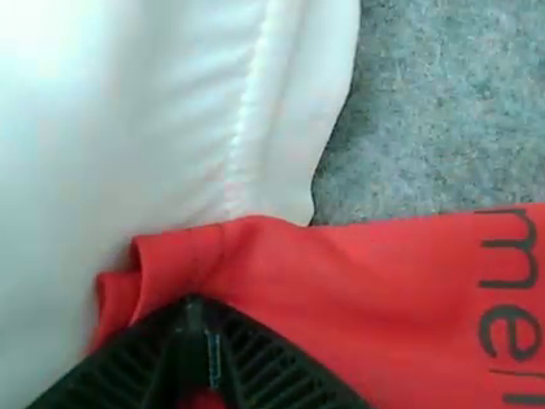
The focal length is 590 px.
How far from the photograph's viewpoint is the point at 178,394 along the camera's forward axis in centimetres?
11.9

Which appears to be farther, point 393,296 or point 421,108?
point 421,108

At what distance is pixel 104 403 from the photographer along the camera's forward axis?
0.305ft

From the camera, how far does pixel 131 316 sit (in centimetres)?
11.5

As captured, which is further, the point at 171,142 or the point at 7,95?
the point at 171,142

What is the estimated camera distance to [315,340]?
0.123 metres

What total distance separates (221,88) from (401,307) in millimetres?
59

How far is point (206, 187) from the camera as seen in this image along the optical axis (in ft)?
0.381

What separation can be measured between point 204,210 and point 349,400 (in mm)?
45

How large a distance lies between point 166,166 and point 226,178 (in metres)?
0.015

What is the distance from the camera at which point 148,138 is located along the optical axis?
10.0 centimetres

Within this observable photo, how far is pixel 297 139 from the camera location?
0.124 meters

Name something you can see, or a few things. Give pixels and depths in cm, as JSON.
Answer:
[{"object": "crumpled white shirt", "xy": [26, 107], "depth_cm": 8.2}, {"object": "spread red cotton T-shirt", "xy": [414, 301], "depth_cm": 12.7}]

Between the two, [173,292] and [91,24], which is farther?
[173,292]

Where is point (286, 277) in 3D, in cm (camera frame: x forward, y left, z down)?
(12.5, -0.3, 1.5)

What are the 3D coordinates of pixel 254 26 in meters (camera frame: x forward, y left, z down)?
(0.106, 0.003, -0.032)

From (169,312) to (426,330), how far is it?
0.177 ft

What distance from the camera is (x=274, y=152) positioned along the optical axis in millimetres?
122
